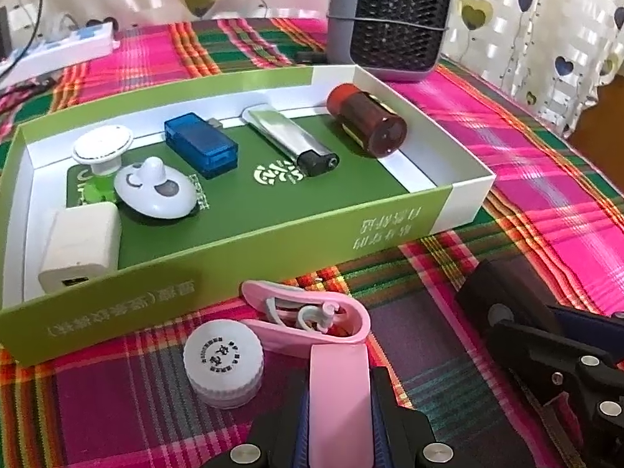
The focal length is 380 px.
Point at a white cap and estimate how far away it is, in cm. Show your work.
Pixel: (223, 353)
Opposite edges: (223, 319), (223, 408)
Size in pixels = 408 − 319 = 89 px
Physical size ≈ 3.0 cm
Depth = focal length × physical size ÷ size in pixels = 380 × 3.0 ÷ 89 = 12.8 cm
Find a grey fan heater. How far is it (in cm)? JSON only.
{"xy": [389, 4], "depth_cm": 26.7}
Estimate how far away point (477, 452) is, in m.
0.129
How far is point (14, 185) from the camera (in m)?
0.142
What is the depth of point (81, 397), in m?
0.114
